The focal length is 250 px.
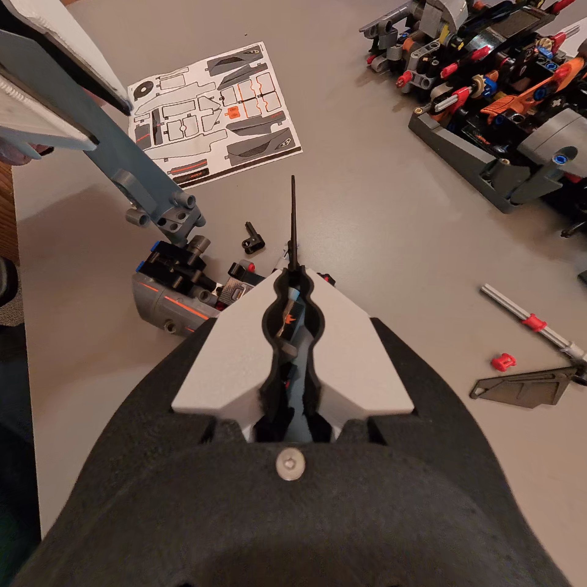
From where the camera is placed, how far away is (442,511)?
43mm

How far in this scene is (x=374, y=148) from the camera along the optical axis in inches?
7.67

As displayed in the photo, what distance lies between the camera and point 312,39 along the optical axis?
9.71 inches

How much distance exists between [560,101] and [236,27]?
309mm

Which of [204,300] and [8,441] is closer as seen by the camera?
[204,300]

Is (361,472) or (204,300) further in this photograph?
(204,300)

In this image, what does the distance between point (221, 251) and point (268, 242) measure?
36mm

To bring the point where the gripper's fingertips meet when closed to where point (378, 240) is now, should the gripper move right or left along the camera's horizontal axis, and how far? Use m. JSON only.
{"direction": "right", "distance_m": 0.058}

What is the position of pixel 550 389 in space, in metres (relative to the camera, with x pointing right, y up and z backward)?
(0.132, -0.049, -0.126)

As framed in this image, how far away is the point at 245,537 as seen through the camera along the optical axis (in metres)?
0.040

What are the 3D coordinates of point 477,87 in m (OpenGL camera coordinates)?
(0.125, 0.140, -0.167)

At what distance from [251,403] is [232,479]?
0.021 m

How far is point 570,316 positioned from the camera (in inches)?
5.47

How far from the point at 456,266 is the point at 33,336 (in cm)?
29.8

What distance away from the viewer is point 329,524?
0.042 meters

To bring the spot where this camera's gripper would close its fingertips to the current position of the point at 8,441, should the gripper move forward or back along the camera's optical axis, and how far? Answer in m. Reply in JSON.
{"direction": "forward", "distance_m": 0.047}

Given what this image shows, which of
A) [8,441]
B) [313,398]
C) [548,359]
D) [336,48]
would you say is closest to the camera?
[313,398]

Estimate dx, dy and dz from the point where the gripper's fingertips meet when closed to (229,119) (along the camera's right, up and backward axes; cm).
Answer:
(-5.9, 14.4, -7.3)

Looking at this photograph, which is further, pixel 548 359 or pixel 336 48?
pixel 336 48

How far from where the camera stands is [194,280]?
0.473 feet

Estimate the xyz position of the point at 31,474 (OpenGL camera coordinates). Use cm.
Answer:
(-19.5, -13.5, -18.3)

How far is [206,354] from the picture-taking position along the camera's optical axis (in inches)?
3.08

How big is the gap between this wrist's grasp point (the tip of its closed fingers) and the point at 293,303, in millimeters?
24

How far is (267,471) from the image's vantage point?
0.048 meters

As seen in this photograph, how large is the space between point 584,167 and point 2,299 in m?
0.510

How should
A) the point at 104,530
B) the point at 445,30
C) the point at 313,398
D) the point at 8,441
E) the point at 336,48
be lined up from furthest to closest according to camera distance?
1. the point at 336,48
2. the point at 8,441
3. the point at 445,30
4. the point at 313,398
5. the point at 104,530

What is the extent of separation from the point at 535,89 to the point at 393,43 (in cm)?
11.9
